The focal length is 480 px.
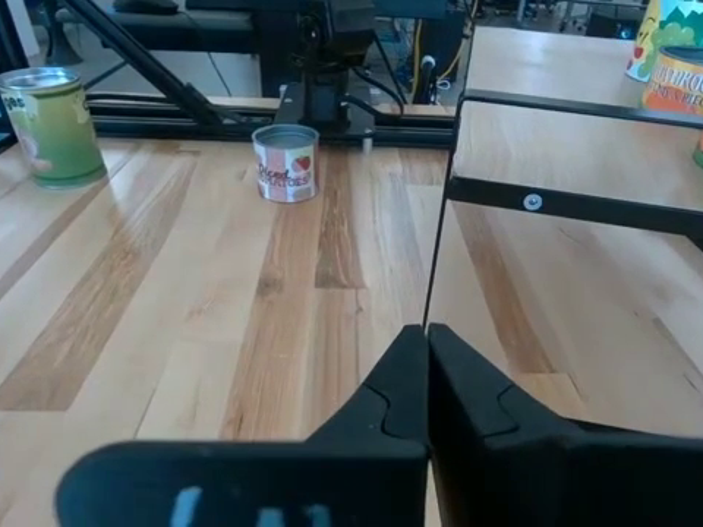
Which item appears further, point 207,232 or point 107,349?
point 207,232

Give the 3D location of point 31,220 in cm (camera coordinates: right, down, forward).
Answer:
(-29.0, -3.9, 43.7)

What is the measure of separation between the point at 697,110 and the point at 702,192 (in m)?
0.094

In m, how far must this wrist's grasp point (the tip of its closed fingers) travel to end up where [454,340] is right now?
0.017

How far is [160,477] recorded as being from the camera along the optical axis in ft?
0.115

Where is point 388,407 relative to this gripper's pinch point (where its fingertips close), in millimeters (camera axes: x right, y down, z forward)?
(-10, 1, -43)

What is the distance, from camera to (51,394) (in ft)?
0.920

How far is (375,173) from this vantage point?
0.539 meters

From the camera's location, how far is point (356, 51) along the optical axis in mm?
539

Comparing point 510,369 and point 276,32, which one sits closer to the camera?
point 510,369

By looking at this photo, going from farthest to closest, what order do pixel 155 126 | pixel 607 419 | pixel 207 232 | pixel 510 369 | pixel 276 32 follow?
pixel 276 32 > pixel 155 126 > pixel 207 232 > pixel 510 369 > pixel 607 419

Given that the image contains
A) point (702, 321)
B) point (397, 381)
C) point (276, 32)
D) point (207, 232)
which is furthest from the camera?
point (276, 32)

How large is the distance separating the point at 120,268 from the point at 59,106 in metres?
0.186

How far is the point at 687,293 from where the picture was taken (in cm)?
37.5

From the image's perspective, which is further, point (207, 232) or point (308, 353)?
point (207, 232)

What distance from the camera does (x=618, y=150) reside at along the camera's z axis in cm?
23.1

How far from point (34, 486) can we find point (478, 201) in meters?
0.253

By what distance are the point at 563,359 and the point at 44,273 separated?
39.1 cm

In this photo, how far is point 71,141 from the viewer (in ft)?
1.535

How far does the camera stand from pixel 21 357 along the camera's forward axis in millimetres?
303

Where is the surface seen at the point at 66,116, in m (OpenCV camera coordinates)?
(-0.270, -0.139, 0.455)

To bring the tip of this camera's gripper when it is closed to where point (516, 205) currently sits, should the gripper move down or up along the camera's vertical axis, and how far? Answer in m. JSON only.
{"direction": "up", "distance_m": 0.043}

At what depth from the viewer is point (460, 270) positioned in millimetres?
393

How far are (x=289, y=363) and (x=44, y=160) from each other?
347 mm

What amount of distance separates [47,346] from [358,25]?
42.9 cm

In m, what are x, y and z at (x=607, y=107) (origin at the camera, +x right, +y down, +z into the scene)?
(0.097, -0.059, 0.173)

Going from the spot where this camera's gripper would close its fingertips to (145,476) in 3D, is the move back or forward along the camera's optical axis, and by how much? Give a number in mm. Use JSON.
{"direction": "back", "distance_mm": 74}
